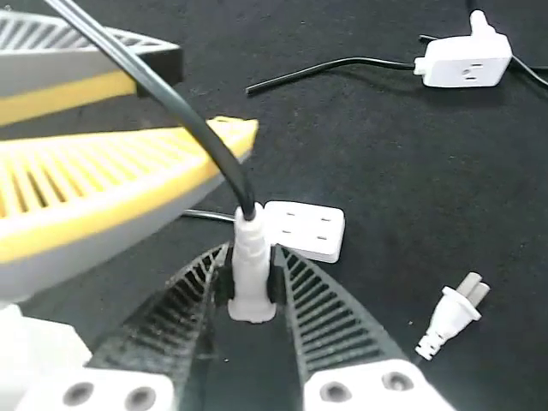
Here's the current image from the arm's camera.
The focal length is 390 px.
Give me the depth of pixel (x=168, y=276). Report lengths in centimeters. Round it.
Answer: about 25 centimeters
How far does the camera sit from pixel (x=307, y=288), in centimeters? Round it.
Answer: about 11 centimeters
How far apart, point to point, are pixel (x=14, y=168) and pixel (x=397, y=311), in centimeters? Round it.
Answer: about 20 centimeters
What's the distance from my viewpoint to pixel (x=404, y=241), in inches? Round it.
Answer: about 9 inches
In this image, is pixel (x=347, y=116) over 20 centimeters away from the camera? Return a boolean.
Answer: true
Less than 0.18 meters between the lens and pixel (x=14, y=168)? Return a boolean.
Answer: true
